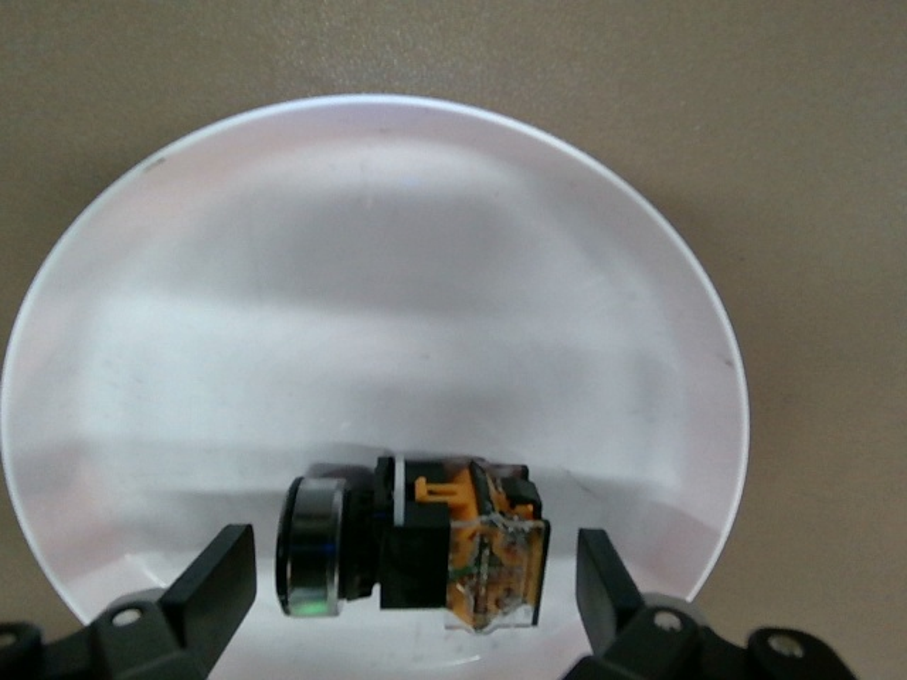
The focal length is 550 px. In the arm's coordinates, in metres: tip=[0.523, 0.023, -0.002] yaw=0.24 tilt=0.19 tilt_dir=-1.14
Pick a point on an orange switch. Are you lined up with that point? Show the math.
Orange switch: pixel (425, 553)
Spot straight below the gripper: (420, 541)
Error right in the image ≈ 0.002 m
Error up in the image ≈ 0.016 m (as if seen from straight overhead; perspective puts the point's pixel below the landing spot)
Image right, in the arm's axes = (cos(yaw), sin(yaw)) = (cos(0.24), sin(0.24)) = (0.971, 0.238)
Image up, in the arm's axes = (-sin(yaw), cos(yaw)) = (-0.238, 0.971)
Move = error right × image right + error up × image up = 0.002 × (0.971, 0.238) + 0.016 × (-0.238, 0.971) = (-0.002, 0.016) m
Target = tip + move = (0.523, 0.023) + (-0.002, 0.016) = (0.521, 0.039) m
Distance to move = √((-0.002)² + 0.016²) = 0.016 m
Lined up (within 0.02 m)? 0.016 < 0.02, so yes
